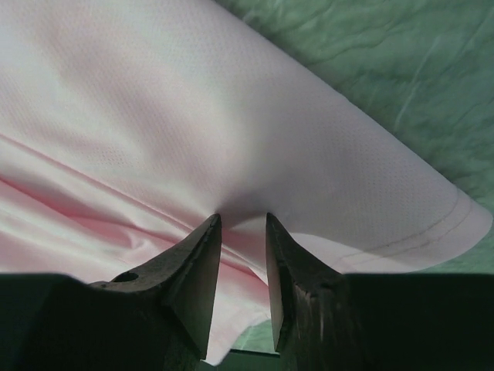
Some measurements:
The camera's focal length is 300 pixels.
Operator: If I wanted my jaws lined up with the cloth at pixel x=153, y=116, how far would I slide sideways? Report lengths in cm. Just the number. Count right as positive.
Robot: -3.5
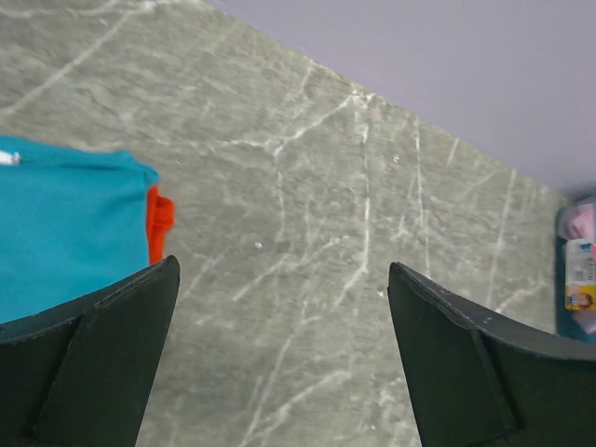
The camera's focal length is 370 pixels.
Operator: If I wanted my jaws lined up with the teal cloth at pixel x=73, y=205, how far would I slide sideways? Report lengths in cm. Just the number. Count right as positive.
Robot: -15.0
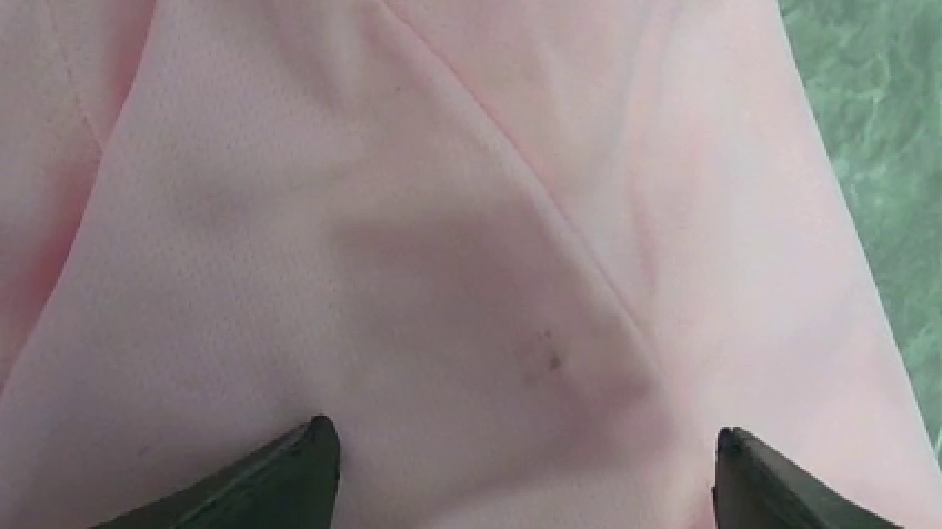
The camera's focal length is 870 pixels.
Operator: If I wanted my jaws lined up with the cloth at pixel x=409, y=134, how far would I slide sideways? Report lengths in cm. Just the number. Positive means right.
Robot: -1.8
